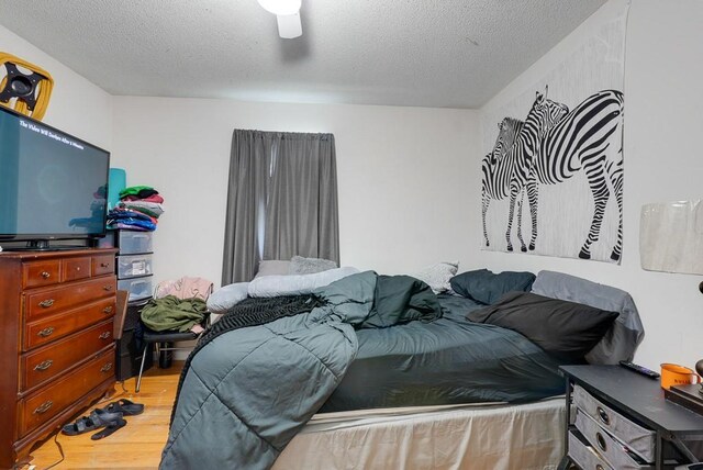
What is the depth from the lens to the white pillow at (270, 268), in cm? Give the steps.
Edge pixels: (257, 269), (289, 265)
Real size parallel to the image plane ≈ 30.1 cm
Apparent size = √((289 − 257)² + (269 − 265)²) = 32 px
Focal length ≈ 310 px
Depth = focal length × real size ÷ apparent size = 310 × 30.1 ÷ 32 = 291.6 cm
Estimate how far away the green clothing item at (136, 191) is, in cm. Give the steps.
Edge pixels: (119, 194), (154, 188)
Real size parallel to the image plane ≈ 31.5 cm
Apparent size = √((154 − 119)² + (194 − 188)²) = 36 px
Depth = focal length × real size ÷ apparent size = 310 × 31.5 ÷ 36 = 271.2 cm
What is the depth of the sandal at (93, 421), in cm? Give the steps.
Edge pixels: (62, 429), (125, 423)
Real size parallel to the image plane ≈ 38.9 cm
Apparent size = √((125 − 62)² + (429 − 423)²) = 63 px
Depth = focal length × real size ÷ apparent size = 310 × 38.9 ÷ 63 = 191.4 cm
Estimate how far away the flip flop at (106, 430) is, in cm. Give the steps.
Edge pixels: (91, 439), (125, 418)
Real size parallel to the image plane ≈ 24.1 cm
Apparent size = √((125 − 91)² + (439 − 418)²) = 40 px
Depth = focal length × real size ÷ apparent size = 310 × 24.1 ÷ 40 = 186.8 cm
